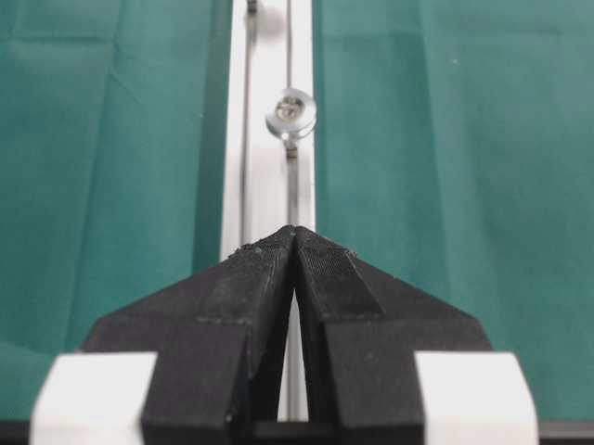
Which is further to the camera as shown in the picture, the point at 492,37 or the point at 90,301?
the point at 492,37

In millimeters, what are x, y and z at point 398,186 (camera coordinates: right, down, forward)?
(78, -22, 411)

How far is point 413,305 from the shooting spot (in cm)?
6.9

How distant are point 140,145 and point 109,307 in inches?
4.84

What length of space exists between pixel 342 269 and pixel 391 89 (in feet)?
1.266

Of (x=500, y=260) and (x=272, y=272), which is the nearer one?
(x=272, y=272)

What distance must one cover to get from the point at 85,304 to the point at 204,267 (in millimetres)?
79

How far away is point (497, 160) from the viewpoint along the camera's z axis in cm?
42.2

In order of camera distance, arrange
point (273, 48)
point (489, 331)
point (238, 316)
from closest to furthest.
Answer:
point (238, 316), point (489, 331), point (273, 48)

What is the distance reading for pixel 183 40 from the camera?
0.476 m

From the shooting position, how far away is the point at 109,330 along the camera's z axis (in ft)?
0.202

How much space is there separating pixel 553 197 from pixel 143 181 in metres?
0.287

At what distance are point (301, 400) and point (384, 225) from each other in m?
0.128

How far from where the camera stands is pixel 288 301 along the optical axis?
10.8 cm

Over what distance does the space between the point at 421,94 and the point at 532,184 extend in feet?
0.346

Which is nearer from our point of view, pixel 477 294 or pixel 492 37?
pixel 477 294

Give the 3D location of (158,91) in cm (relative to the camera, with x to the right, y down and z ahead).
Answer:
(-9.8, -9.8, 45.2)

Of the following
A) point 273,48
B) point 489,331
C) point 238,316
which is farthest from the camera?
point 273,48

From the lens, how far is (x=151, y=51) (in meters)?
0.470

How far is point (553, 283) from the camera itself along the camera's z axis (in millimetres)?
380

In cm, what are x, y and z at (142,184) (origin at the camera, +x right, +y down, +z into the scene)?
(-10.1, -2.4, 41.6)

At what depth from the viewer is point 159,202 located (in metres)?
0.409

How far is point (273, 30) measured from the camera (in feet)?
1.542
